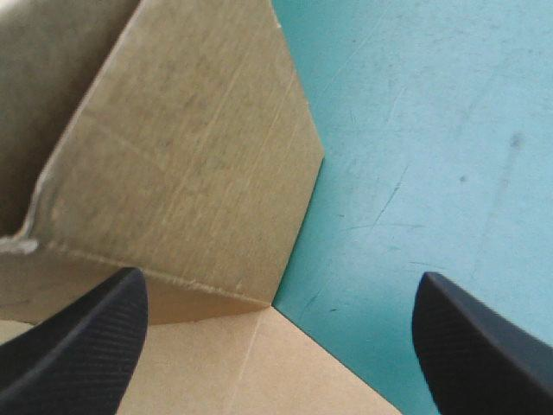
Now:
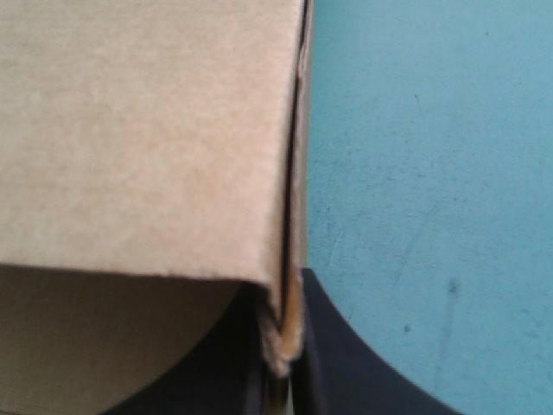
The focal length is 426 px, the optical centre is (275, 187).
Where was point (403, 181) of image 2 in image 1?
[474, 33]
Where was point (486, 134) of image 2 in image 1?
out of view
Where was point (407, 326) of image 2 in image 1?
[463, 177]
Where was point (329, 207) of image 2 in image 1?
[391, 64]
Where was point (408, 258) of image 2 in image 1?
[471, 113]
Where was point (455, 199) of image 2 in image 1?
[530, 51]
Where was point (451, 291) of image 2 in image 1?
[513, 145]
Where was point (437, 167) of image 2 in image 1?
[514, 17]
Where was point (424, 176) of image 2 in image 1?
[498, 28]
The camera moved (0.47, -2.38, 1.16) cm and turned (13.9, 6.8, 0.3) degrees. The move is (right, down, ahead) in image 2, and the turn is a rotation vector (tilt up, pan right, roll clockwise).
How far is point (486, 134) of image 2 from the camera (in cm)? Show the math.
Same point in image 1: out of view, so can't triangulate
Depth by eye ≈ 30.0 cm
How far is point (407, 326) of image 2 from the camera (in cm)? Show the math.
Same point in image 1: (463, 177)
Lens distortion: small
Corrected for the turn = (463, 177) rotated by (-13.9, -6.8, -0.3) degrees = (409, 279)
Disparity in y = 279 - 326 = -47 px
Pixels from centre = 279 - 187 = 92 px
Depth = (focal length × move down - pixels from centre × move ahead) / disparity = (426 × (-2.38) - 92 × 1.16) / (-47) = (-1013.88 - 106.72) / (-47) = -1120.6 / (-47) = 23.8 cm
